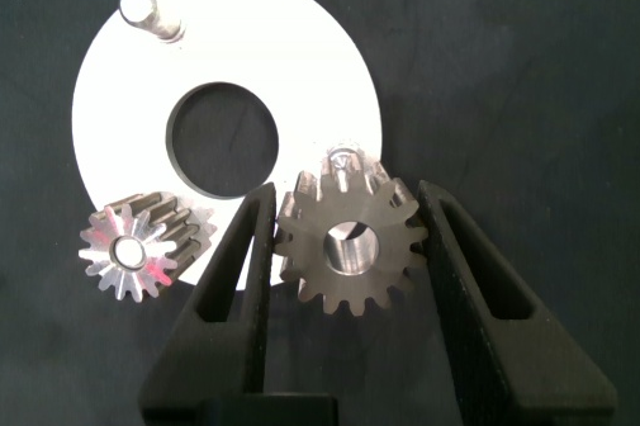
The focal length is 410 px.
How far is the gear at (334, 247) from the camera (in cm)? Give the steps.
Real size ≈ 3.7 cm
Endpoints: (294, 279), (407, 191)
Size in pixels = √((407 − 294)² + (279 − 191)²) = 143 px
Distance = focal length × real size / size in pixels = 410 × 3.7 / 143 = 10.6 cm
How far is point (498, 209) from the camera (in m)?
0.180
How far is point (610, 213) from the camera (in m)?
0.176
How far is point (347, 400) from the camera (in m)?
0.212
